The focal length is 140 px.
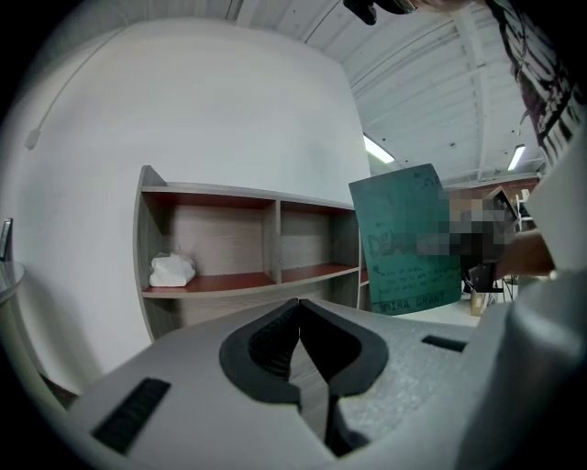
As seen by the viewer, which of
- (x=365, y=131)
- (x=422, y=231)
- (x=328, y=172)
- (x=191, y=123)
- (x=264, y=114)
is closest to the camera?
(x=422, y=231)

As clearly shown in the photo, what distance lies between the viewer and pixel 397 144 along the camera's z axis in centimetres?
202.5

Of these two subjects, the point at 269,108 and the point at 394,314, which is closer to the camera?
the point at 394,314

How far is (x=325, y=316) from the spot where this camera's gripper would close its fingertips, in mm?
37

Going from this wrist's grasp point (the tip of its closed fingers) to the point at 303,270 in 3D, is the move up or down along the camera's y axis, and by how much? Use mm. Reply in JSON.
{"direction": "down", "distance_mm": 73}

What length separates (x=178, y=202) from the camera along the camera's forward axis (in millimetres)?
295

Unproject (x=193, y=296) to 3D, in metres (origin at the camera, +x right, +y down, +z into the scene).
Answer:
(-0.210, 0.131, 0.231)

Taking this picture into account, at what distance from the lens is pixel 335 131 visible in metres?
0.629

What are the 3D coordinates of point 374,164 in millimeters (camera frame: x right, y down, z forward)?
(1872, -1620, 2829)

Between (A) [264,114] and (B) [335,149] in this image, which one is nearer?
(A) [264,114]

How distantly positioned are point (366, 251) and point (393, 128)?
2689 millimetres

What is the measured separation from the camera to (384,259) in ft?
0.683

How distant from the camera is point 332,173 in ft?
1.963

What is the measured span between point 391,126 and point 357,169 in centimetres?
200.2

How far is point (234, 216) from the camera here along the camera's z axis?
397 millimetres

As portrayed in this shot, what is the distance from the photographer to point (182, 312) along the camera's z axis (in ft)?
1.008

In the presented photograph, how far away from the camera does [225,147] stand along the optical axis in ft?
1.255

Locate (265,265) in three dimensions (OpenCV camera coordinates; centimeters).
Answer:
(-9.0, 9.8, 40.4)

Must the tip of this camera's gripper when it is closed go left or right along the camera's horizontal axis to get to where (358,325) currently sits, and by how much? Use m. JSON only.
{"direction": "right", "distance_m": 0.023}

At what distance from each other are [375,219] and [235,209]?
0.371m

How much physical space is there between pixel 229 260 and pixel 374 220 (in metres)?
0.387

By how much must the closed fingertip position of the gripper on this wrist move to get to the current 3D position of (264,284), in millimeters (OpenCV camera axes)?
(-83, 71, 210)

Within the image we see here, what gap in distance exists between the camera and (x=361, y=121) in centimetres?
163.9

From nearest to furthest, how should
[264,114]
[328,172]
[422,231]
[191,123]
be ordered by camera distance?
[422,231] → [191,123] → [264,114] → [328,172]

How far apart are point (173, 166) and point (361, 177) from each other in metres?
0.847

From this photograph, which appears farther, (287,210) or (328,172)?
(328,172)

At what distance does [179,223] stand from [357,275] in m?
0.599
